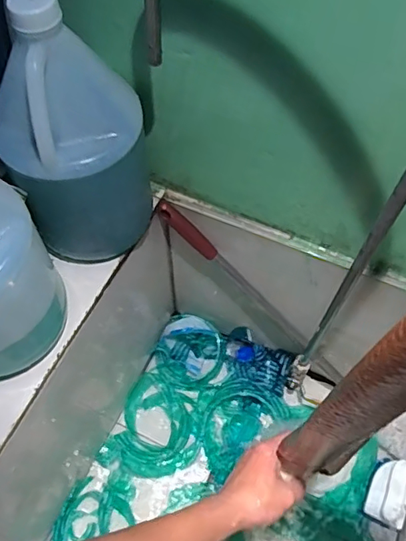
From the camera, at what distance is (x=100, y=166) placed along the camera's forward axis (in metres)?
0.469

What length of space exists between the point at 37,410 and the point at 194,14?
663mm

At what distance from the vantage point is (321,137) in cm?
49.7

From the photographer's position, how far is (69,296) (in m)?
0.571

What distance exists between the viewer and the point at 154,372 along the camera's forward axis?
2.947 feet

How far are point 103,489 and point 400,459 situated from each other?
1.586 feet

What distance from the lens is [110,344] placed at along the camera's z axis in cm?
87.7

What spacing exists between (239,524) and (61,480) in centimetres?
42.7

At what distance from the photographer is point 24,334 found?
471 mm

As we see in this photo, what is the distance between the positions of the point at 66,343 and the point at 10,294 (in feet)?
0.492

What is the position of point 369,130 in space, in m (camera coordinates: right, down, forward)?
(0.153, -0.128, 0.462)

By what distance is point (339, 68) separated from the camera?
0.431 metres

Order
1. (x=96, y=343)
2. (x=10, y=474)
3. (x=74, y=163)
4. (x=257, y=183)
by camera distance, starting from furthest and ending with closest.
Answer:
(x=96, y=343)
(x=10, y=474)
(x=257, y=183)
(x=74, y=163)

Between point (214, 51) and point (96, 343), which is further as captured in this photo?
point (96, 343)

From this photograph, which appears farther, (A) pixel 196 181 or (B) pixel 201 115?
(A) pixel 196 181

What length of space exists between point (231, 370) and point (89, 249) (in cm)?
42.1

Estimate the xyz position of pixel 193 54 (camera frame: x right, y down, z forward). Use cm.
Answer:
(-0.9, -20.1, 46.1)

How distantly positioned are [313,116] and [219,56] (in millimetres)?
105

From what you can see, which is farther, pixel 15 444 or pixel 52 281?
pixel 15 444

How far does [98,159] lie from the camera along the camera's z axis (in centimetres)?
46.6

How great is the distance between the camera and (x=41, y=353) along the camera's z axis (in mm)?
526

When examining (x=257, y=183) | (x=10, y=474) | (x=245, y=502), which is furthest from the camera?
(x=10, y=474)

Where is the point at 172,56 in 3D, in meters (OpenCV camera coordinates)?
(-0.029, -0.202, 0.466)
